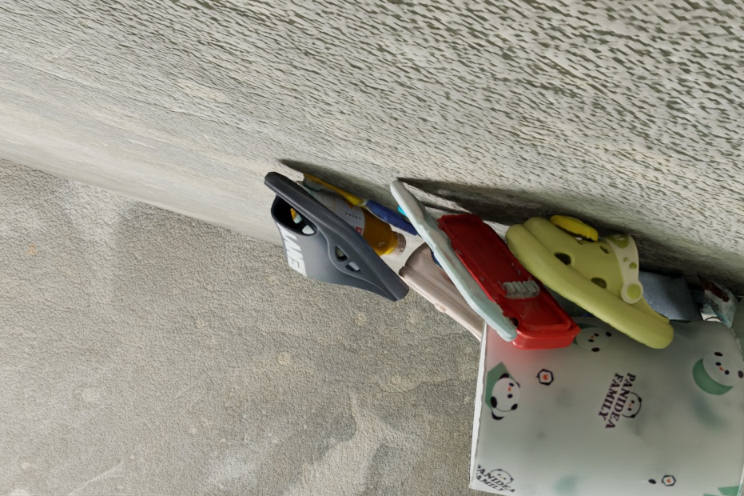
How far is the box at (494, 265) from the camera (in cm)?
71.5
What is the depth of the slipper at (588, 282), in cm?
68.5
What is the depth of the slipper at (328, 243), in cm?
89.5
